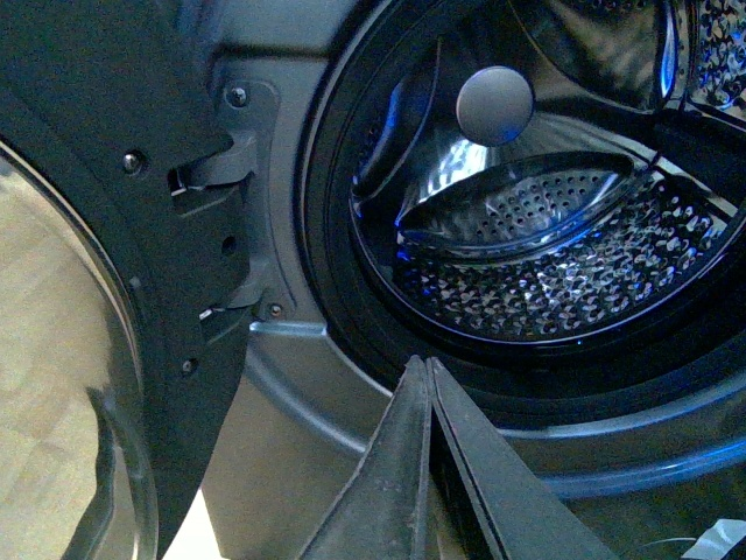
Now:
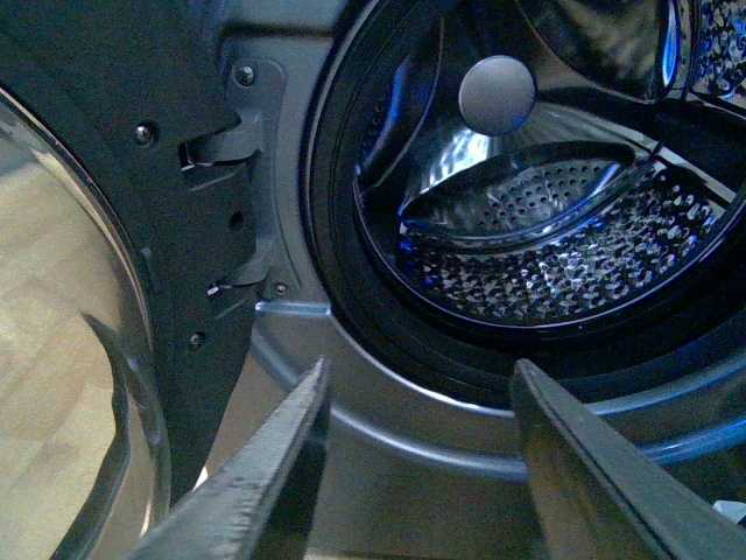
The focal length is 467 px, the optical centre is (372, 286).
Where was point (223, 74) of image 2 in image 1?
[214, 96]
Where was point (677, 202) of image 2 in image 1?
[677, 213]
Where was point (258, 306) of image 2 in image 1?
[252, 327]
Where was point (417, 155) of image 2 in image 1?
[415, 165]
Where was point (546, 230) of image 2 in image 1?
[544, 239]
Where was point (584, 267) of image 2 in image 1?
[583, 278]
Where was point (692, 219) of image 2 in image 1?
[692, 232]
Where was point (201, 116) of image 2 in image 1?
[191, 140]
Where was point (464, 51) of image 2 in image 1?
[461, 63]
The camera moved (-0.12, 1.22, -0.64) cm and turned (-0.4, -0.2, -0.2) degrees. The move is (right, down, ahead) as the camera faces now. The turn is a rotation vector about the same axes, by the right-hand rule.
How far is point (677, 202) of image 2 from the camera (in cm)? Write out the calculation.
Same point in image 1: (677, 213)
Lens distortion: small
With the camera's turn undone = (677, 213) rotated by (0.4, 0.2, 0.2) degrees = (680, 211)
Shift in y = 211 − 202 = 9 px, too small to triangulate
Depth ≈ 63.3 cm
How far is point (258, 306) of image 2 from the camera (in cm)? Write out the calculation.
Same point in image 1: (252, 327)
Lens distortion: small
With the camera's turn undone = (252, 327) rotated by (0.4, 0.2, 0.2) degrees = (254, 323)
Shift in y = 323 − 306 = 17 px
Pixels from centre = 323 − 286 = 37 px
Depth = (focal length × move down − pixels from centre × move ahead) ÷ shift = (467 × 1.22 − 37 × (-0.64)) ÷ 17 = (569.74 − (-23.68)) ÷ 17 = 593.42 ÷ 17 = 34.9 cm
